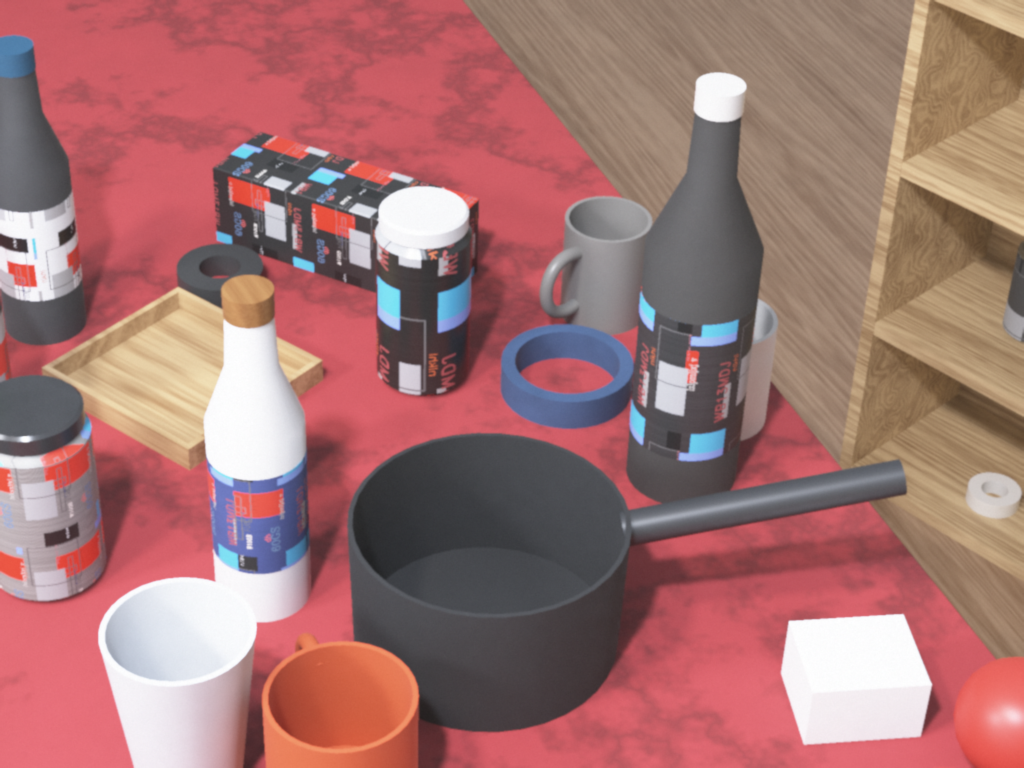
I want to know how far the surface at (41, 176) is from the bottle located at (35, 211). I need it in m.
0.03
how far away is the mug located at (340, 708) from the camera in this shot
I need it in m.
1.17
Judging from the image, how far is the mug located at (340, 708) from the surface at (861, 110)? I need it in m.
2.26
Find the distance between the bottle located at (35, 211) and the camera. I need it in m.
1.44
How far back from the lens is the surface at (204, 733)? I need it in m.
1.10
